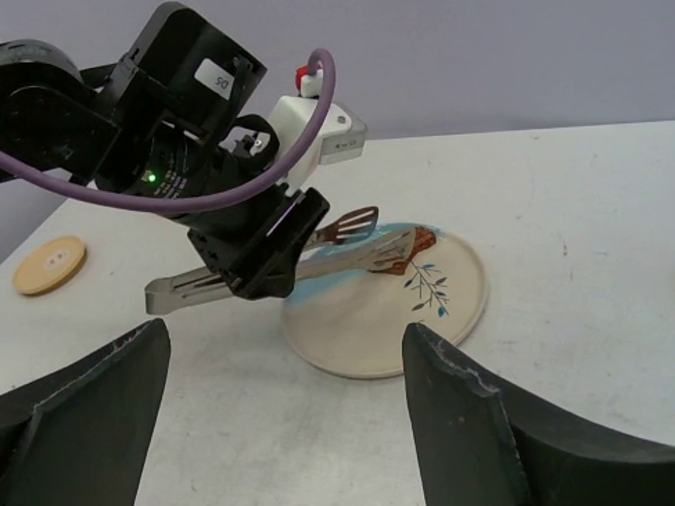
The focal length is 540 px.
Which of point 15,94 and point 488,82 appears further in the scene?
point 488,82

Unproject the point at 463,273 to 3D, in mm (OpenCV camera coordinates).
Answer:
(124, 21, 545)

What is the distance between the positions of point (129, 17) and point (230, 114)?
23.51 inches

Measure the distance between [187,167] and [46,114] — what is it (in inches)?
3.24

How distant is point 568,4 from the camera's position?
61.5 cm

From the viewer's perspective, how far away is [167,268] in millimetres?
704

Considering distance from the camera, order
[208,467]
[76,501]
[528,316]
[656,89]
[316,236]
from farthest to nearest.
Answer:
[656,89]
[316,236]
[528,316]
[208,467]
[76,501]

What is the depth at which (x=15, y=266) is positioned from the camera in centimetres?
81.8

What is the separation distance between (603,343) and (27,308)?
0.703m

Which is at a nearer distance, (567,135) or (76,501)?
(76,501)

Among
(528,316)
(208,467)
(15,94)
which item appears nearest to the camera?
(15,94)

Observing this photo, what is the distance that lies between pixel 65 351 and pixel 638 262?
2.043 ft

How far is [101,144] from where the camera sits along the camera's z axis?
294 millimetres

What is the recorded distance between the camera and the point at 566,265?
0.526 metres

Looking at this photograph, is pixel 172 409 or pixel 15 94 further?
pixel 172 409

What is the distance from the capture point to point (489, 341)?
1.580ft

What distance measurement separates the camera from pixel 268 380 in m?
0.513

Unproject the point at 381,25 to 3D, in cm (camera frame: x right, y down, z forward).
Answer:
(5.5, -28.6, 69.7)

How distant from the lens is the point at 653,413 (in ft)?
1.301

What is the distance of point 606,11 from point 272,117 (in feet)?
1.454

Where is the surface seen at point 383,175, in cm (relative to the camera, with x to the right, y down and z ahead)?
(6.0, -10.2, 73.0)

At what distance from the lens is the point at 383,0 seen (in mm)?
675

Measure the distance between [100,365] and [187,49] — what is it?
0.251 m
